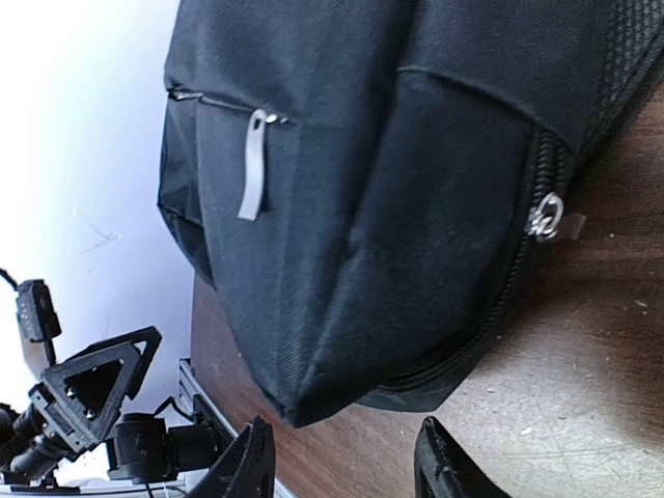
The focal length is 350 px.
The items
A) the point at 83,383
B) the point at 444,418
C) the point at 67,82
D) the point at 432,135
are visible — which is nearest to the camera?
the point at 432,135

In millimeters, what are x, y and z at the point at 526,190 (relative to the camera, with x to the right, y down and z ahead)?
(47, -14, 79)

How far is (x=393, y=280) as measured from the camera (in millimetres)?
83

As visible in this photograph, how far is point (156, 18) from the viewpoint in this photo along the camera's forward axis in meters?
0.496

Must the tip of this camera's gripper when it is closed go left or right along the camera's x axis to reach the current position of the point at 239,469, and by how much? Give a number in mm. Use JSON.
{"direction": "left", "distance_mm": 24}

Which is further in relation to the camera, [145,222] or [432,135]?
[145,222]

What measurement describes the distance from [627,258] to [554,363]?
5.4cm

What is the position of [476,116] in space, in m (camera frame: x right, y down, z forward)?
(0.032, -0.030, 0.073)

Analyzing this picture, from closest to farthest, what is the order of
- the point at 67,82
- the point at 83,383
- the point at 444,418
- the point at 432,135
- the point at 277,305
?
1. the point at 432,135
2. the point at 277,305
3. the point at 444,418
4. the point at 83,383
5. the point at 67,82

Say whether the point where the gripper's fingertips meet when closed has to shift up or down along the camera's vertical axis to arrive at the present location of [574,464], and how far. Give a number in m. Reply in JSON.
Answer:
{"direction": "down", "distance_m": 0.040}

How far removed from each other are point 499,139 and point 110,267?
585 mm

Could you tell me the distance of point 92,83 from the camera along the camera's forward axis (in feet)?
1.463

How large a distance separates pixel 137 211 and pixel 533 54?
0.583 m

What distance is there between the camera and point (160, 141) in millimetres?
529

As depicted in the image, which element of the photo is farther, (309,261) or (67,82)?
(67,82)

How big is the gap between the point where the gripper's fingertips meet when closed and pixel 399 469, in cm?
12.8

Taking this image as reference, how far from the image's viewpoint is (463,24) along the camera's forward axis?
6.7 cm

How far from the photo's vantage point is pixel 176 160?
0.269 metres

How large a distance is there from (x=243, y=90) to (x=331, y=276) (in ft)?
0.202

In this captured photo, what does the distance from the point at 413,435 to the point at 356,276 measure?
14.7 centimetres

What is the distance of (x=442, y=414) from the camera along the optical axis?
16.8 centimetres

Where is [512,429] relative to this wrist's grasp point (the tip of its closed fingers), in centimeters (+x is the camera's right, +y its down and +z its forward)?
(8.1, 3.1, 4.4)

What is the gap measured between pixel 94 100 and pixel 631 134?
659 millimetres

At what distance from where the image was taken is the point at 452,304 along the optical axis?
3.34 inches

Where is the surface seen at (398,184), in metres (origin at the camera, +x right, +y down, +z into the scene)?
(0.014, -0.014, 0.078)

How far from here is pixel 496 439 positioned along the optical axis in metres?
0.141

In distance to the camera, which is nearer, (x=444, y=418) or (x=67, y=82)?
(x=444, y=418)
